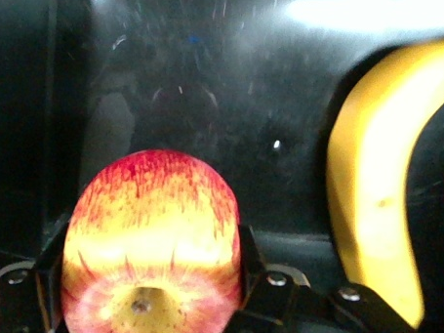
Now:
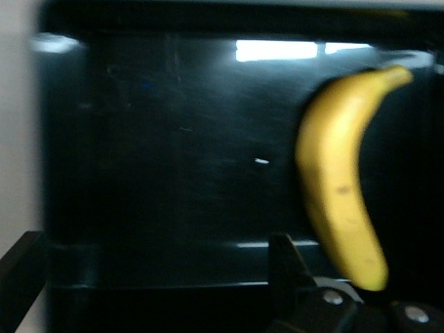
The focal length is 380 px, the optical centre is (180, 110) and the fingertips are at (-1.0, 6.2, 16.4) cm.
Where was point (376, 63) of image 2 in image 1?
out of view
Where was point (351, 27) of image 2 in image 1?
out of view
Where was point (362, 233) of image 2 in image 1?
[398, 264]
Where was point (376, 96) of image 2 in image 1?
out of view
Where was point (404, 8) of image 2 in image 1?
out of view
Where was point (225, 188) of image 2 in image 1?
[223, 173]
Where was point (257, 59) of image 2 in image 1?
[294, 4]
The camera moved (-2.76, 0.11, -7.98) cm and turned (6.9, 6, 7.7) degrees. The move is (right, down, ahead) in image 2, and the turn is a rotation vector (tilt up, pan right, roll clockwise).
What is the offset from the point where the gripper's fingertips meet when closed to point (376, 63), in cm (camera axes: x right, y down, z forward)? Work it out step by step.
In image 1: out of view, so can't triangulate
Depth by eye ≈ 32.1 cm
Right of the camera = (x - centre x) × depth / focal length = (376 - 180) × 32.1 / 380 = 16.6 cm
Down from the camera = (y - centre y) × depth / focal length = (63 - 110) × 32.1 / 380 = -4.0 cm
From the fingertips = (right, down, depth) - fingertips = (16.6, -4.0, 32.1) - (-1.0, 6.2, 16.4) = (17.6, -10.2, 15.7) cm
Between the fingers? no
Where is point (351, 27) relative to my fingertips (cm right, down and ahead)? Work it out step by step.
In image 1: out of view, so can't triangulate
Depth by eye ≈ 28.2 cm
Right of the camera = (x - centre x) × depth / focal length = (351 - 180) × 28.2 / 380 = 12.7 cm
Down from the camera = (y - centre y) × depth / focal length = (27 - 110) × 28.2 / 380 = -6.2 cm
From the fingertips = (right, down, depth) - fingertips = (12.7, -6.2, 28.2) - (-1.0, 6.2, 16.4) = (13.7, -12.4, 11.8) cm
Between the fingers? no
